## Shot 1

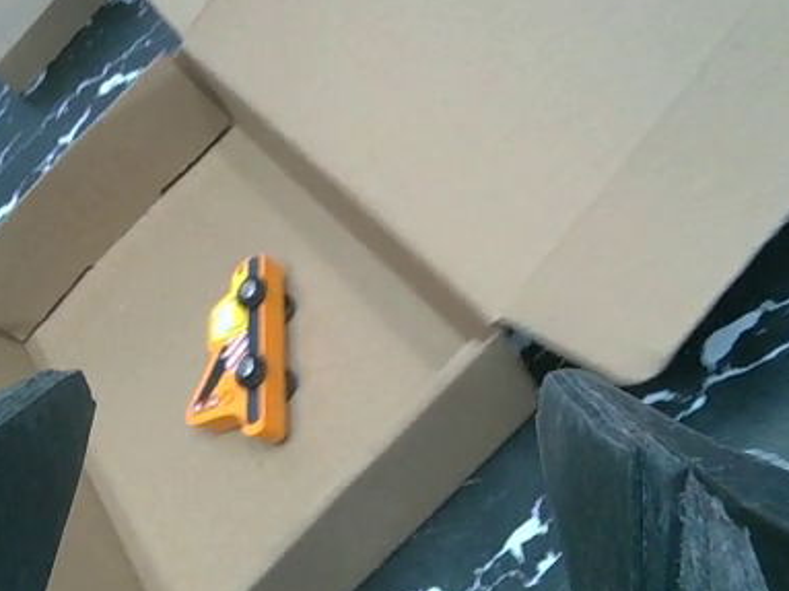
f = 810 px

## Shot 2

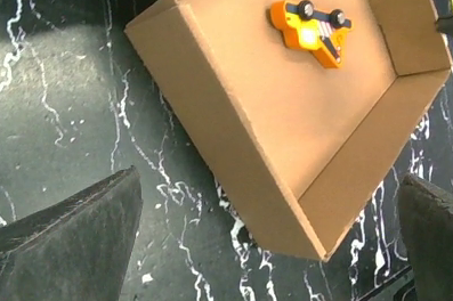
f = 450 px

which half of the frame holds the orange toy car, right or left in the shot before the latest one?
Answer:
left
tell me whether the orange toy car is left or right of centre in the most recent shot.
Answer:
right
